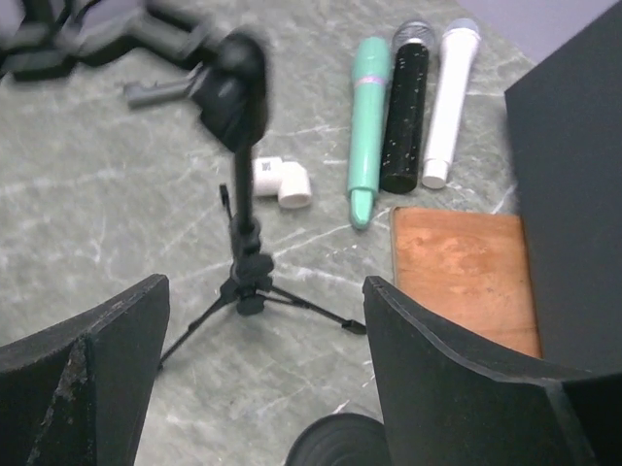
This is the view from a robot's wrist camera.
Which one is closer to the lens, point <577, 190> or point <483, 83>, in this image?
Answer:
Looking at point <577, 190> and point <483, 83>, the camera sits closer to point <577, 190>.
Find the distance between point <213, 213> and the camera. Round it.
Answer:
From where the picture was taken, point <213, 213> is about 42cm away.
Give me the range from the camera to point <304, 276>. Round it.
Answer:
In this image, the depth of point <304, 276> is roughly 41cm.
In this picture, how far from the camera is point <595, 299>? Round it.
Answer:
The z-distance from the camera to point <595, 299> is 35cm.
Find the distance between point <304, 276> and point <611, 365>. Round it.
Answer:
distance from point <304, 276> to point <611, 365> is roughly 25cm
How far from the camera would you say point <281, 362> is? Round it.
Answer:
Point <281, 362> sits 37cm from the camera.
